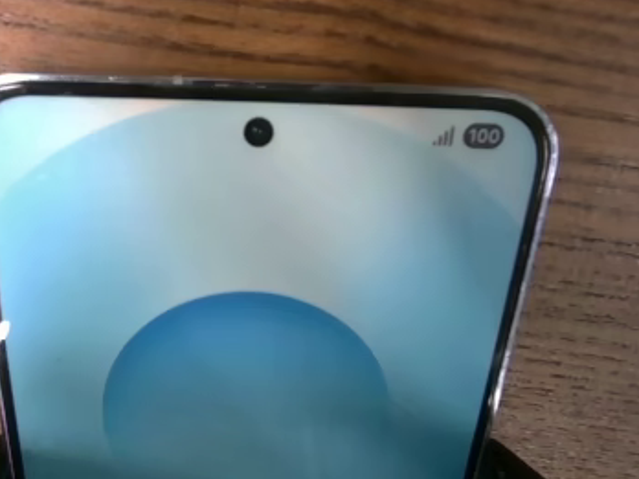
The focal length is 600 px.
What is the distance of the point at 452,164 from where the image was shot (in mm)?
73

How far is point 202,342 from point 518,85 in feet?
0.17

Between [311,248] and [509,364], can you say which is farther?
[509,364]

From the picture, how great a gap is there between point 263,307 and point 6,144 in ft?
0.12

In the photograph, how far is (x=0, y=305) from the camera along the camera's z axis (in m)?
0.07

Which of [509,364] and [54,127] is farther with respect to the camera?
[509,364]

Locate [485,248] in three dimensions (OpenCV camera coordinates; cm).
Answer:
(2.0, 0.1, 7.7)

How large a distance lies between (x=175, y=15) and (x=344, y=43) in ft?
0.07

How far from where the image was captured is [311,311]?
0.08m

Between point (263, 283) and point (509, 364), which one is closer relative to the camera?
point (263, 283)

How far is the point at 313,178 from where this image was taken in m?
0.07

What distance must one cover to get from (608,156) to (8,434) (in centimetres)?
9.0

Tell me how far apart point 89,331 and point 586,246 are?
0.07 m

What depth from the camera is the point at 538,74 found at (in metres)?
0.08

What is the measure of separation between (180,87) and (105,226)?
0.02 metres

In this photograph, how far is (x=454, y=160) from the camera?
7.3 cm

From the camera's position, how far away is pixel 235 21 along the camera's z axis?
7.4cm

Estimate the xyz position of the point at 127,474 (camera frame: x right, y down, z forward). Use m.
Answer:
(-0.027, 0.034, 0.081)

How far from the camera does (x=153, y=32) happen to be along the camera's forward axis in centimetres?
7.3

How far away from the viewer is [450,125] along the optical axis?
71 mm

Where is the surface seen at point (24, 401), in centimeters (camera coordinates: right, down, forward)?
(-4.0, 2.2, 7.5)
